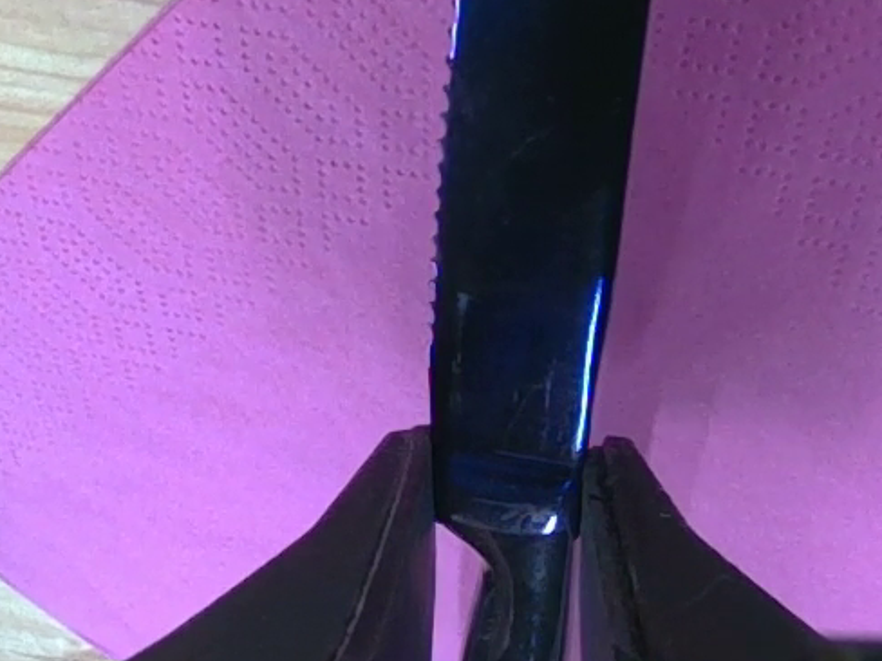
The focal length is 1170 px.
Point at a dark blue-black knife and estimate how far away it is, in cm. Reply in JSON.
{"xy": [544, 139], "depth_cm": 11.7}
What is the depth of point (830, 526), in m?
0.167
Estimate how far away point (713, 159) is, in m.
0.134
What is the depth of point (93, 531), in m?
0.207
